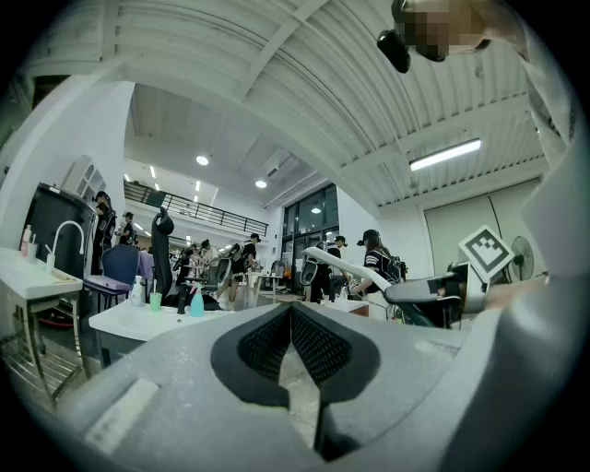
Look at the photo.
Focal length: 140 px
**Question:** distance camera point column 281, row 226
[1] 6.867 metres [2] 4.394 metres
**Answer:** 1

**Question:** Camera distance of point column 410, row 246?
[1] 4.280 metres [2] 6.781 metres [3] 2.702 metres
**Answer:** 3

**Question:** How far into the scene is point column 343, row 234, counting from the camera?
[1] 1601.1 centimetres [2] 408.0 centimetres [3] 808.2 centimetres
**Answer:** 2

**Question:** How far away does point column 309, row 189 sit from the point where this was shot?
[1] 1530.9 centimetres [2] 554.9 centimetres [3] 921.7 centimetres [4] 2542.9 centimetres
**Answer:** 2

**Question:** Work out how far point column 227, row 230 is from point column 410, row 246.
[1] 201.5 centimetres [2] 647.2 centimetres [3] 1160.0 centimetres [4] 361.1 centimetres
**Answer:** 2

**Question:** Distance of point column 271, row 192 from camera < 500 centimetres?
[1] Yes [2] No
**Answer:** 2

